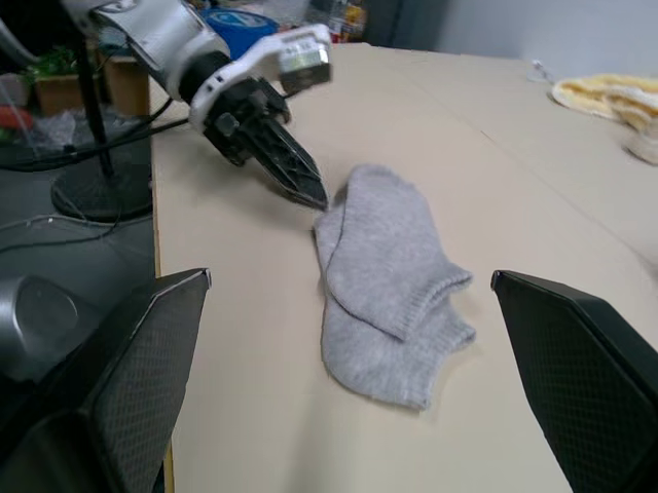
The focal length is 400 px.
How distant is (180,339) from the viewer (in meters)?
0.084

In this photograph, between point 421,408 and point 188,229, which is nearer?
point 421,408

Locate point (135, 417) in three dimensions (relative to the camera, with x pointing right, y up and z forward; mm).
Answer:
(-31, -28, 64)

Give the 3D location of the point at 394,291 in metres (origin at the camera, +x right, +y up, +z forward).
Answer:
(0.040, -0.030, 0.244)

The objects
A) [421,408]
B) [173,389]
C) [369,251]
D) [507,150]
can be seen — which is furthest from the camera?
[507,150]

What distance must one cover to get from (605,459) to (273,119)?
0.901 ft

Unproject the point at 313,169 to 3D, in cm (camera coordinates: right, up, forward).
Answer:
(-1.1, 5.2, 29.6)

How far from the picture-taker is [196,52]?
0.291 m

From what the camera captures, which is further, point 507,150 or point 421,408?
point 507,150

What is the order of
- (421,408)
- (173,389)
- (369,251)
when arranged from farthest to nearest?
(369,251) > (421,408) > (173,389)

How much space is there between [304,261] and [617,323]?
0.682 ft

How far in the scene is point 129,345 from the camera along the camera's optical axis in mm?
63

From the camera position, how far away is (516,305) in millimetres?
93

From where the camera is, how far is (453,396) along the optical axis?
20.4 centimetres

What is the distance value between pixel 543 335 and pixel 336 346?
0.144 metres

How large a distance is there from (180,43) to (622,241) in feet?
1.299

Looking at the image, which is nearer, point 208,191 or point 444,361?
point 444,361

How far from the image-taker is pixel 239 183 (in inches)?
12.73

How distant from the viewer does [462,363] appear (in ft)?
0.726

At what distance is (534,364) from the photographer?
0.084 meters

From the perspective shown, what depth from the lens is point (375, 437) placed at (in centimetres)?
18.4

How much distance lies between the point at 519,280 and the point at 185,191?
0.882ft

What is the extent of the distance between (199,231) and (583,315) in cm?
24.6
